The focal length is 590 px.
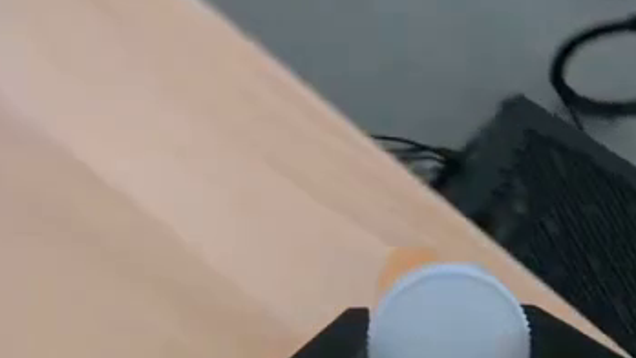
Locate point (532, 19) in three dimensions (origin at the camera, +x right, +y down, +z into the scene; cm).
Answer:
(50.4, -37.3, 136.8)

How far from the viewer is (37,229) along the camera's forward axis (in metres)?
0.260

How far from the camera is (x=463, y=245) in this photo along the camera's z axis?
0.867ft

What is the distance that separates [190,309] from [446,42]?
3.925 ft

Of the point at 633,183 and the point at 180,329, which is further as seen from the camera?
the point at 633,183

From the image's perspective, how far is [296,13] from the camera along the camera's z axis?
134.4 centimetres

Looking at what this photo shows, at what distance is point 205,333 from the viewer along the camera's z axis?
25.3 centimetres

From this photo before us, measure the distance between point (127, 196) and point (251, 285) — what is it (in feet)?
0.215

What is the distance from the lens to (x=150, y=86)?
27.4 cm

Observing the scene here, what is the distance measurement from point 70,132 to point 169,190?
0.049 meters

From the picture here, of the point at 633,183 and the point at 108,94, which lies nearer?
the point at 108,94

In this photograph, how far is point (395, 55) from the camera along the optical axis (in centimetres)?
132.9

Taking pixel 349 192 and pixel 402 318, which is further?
pixel 349 192

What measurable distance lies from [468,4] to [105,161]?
4.082 feet

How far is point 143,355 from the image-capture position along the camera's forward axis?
0.250 metres

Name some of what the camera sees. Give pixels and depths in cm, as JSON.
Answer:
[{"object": "white cap", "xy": [448, 344], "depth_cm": 8.8}, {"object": "shelf", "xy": [68, 170], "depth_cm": 26.5}]

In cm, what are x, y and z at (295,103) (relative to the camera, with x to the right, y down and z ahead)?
(-0.9, -3.4, 27.5)

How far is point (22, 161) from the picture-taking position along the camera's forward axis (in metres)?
0.266
